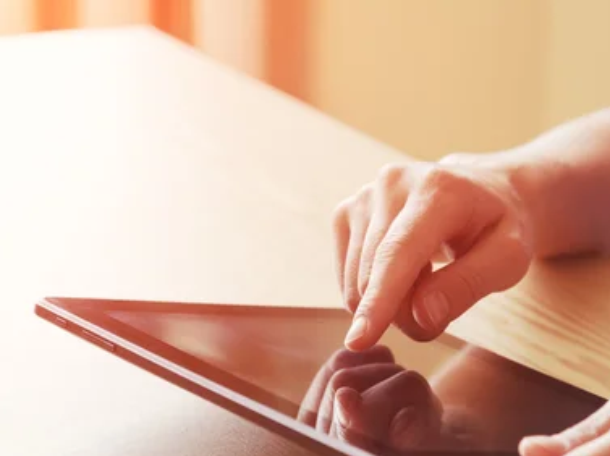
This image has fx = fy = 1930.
When the spot at (381, 298) and the spot at (491, 432) are compared by camera distance, the farther is the spot at (381, 298).
The spot at (290, 199) has a depth from the camera of 115 centimeters.
The range from the camera to the tablet seen at (342, 385) is 80 centimeters.
From the viewpoint of this photo, the spot at (416, 272) is 91 centimeters away.
Between the spot at (290, 199) and the tablet seen at (342, 385), the distance is 37 centimeters.
